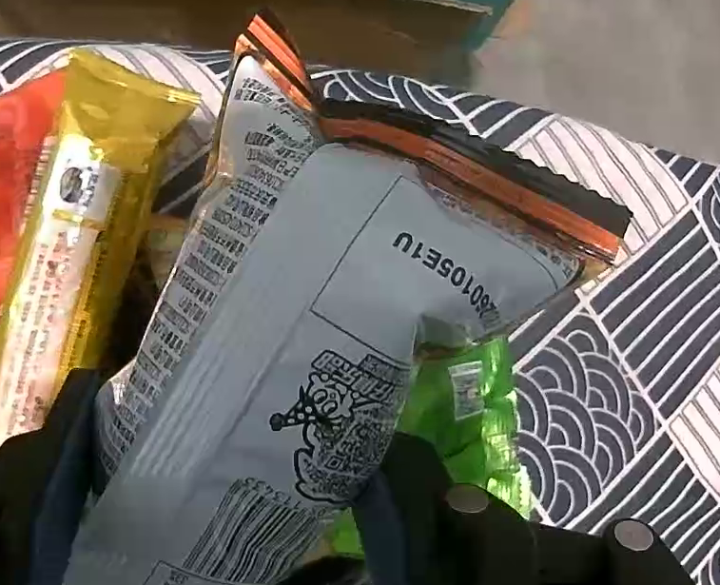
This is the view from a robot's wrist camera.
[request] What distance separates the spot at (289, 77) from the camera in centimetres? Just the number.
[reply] 10.1
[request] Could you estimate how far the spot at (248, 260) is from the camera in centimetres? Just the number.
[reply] 8.6
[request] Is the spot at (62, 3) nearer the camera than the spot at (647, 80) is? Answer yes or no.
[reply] yes
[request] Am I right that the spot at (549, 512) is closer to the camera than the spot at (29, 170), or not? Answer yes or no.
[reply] no
